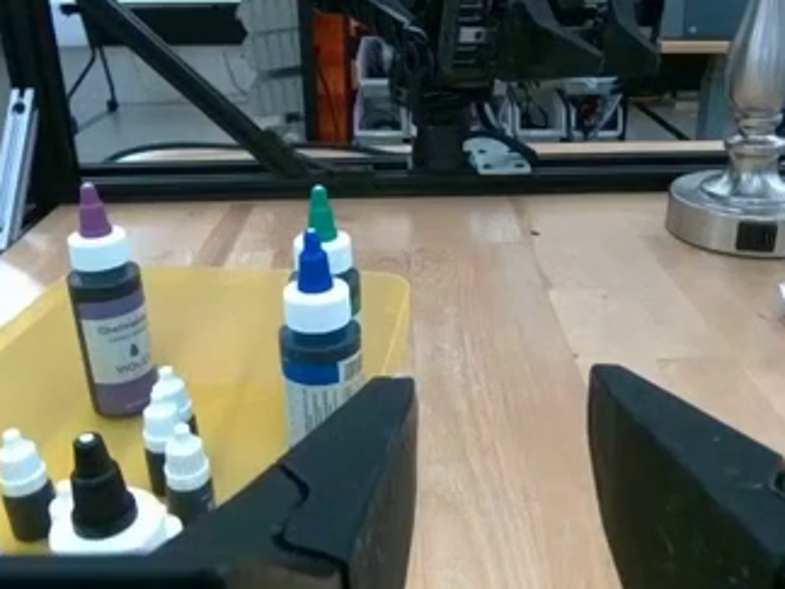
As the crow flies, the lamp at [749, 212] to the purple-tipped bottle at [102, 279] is 18.0 inches.
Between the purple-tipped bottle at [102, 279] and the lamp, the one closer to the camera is the purple-tipped bottle.
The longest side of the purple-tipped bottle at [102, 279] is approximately 4.6 inches.
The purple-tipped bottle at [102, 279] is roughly 1.2 inches across.
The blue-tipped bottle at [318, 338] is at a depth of 11.0 inches.
